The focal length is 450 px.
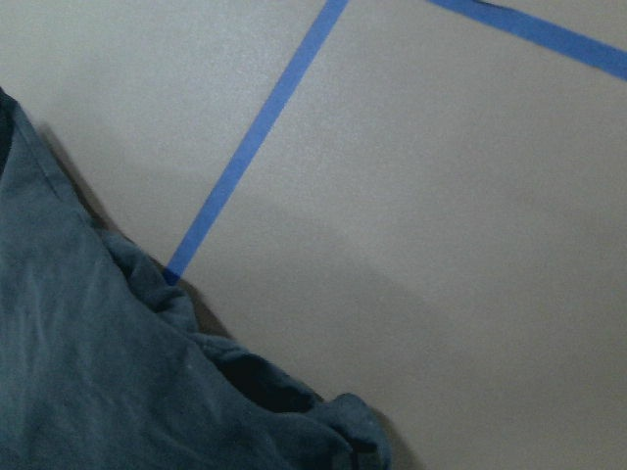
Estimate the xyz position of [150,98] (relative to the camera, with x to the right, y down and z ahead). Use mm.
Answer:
(-88, -73, 243)

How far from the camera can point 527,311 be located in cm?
16.8

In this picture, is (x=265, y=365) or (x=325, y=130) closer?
(x=265, y=365)

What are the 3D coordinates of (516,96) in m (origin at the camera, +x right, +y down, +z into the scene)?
(0.080, -0.055, 0.180)

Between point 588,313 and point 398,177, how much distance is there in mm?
87

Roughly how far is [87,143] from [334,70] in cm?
14.6

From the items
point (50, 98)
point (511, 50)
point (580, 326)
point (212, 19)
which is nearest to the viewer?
point (580, 326)

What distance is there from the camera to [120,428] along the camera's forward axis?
179mm

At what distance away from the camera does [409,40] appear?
19.9 cm

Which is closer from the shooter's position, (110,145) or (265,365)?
(265,365)

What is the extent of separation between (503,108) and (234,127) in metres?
0.12

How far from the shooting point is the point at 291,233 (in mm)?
204

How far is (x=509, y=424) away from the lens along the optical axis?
165 millimetres

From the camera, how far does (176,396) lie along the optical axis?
0.575ft

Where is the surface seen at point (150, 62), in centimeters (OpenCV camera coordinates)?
(-9.0, -9.4, 24.7)

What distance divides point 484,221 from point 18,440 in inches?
8.48

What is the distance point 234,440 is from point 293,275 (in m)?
0.07

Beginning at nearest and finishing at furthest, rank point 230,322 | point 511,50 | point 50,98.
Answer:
point 511,50, point 230,322, point 50,98

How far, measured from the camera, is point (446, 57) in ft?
0.63

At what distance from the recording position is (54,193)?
0.727 ft

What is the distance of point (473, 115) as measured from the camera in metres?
0.18

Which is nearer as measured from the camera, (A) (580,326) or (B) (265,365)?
(A) (580,326)

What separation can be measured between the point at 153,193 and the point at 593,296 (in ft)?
0.66
